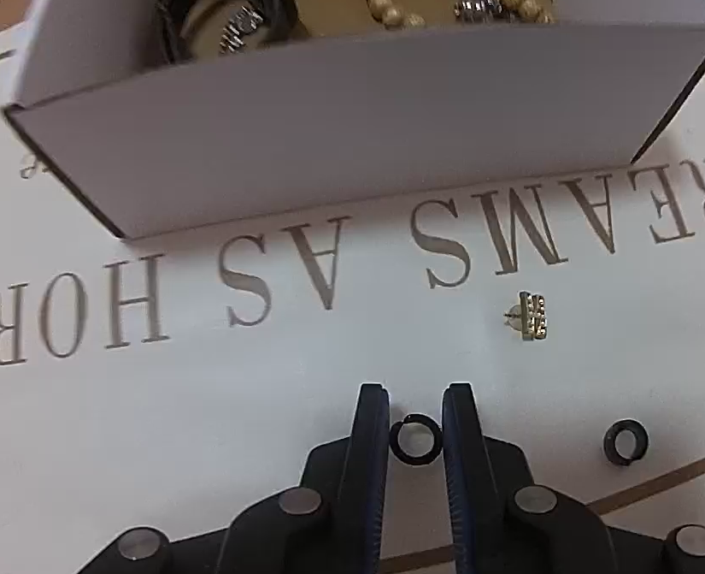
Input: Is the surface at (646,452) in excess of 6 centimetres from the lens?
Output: Yes
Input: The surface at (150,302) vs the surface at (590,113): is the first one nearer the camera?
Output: No
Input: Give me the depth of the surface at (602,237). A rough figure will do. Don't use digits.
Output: Fifteen centimetres
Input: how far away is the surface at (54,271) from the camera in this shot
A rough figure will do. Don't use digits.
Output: Sixteen centimetres
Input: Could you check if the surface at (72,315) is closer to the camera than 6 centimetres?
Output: No
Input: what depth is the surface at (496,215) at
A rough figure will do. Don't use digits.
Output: Sixteen centimetres
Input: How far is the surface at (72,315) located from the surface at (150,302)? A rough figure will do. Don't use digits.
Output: Three centimetres
